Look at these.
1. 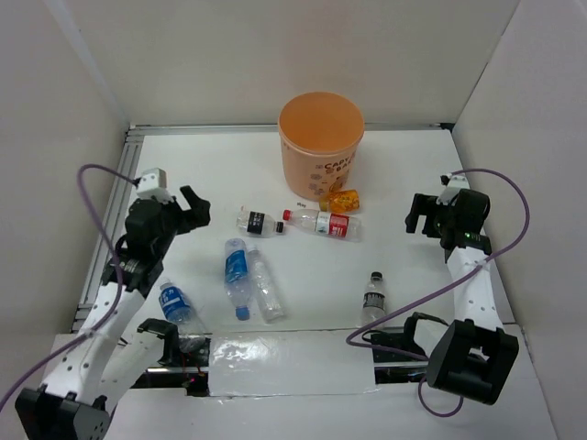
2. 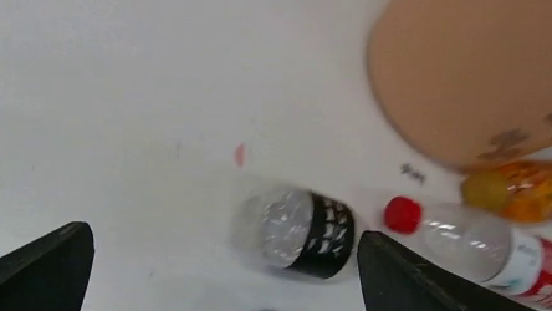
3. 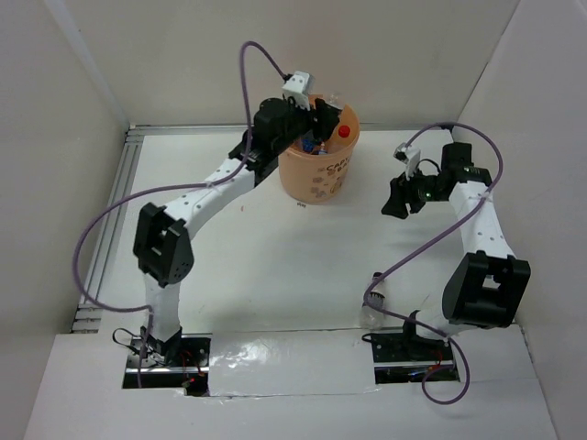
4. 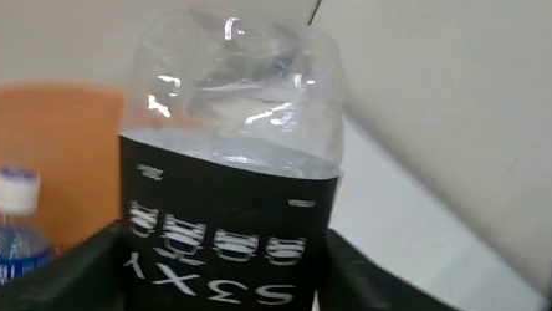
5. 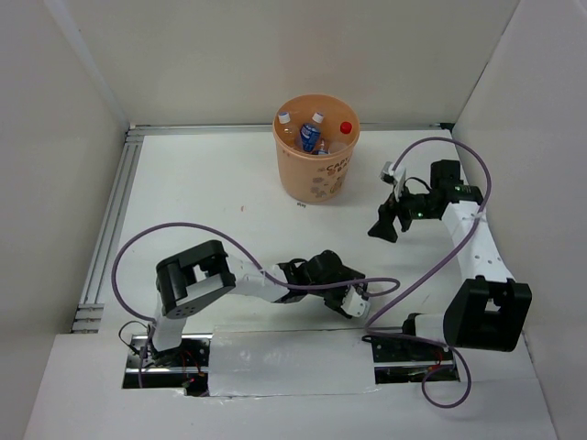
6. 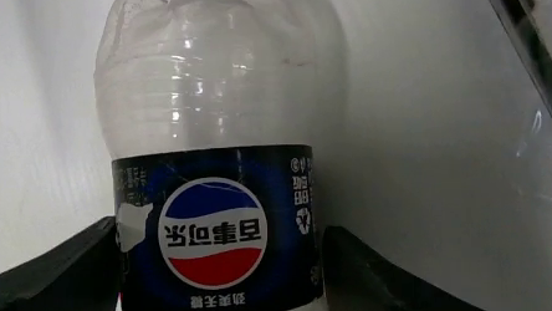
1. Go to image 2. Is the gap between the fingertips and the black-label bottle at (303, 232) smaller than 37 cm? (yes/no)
Yes
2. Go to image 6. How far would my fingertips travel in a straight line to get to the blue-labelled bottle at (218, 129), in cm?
4.2 cm
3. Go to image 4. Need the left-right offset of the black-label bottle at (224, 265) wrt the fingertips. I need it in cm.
Right: 0.2 cm
